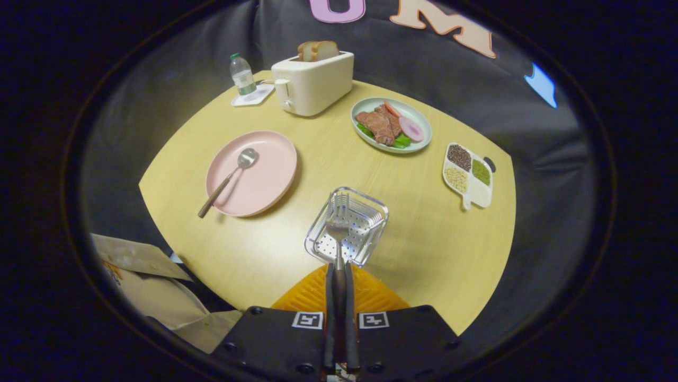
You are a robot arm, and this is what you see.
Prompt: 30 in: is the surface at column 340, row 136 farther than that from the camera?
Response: No

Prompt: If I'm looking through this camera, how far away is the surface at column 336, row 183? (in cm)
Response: 34.1 cm, roughly.

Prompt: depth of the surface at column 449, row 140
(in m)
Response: About 0.400 m.

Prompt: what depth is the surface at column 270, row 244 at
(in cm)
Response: It's 29.4 cm away.

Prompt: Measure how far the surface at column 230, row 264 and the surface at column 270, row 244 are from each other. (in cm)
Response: Estimated: 11.3 cm.

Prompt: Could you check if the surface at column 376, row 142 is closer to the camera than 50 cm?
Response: Yes

